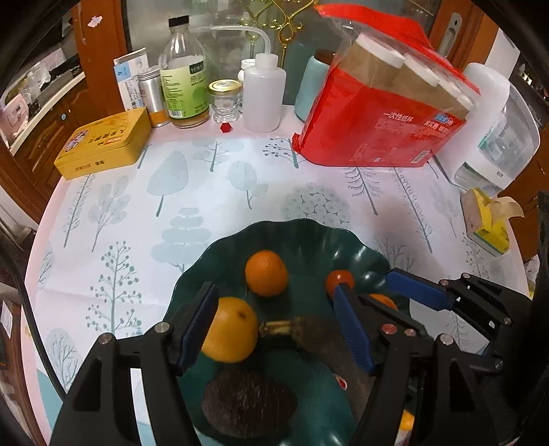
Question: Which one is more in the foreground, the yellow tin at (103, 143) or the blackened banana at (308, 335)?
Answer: The blackened banana.

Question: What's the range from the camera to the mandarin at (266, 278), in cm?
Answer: Approx. 16.8 cm.

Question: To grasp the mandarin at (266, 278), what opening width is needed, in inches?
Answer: Approx. 1.4 in.

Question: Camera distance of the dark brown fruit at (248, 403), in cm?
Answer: Approx. 10.3 cm.

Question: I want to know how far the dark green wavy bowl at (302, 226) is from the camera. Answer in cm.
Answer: Approx. 20.7 cm.

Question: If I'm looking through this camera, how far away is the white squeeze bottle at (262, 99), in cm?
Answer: Approx. 26.0 cm.

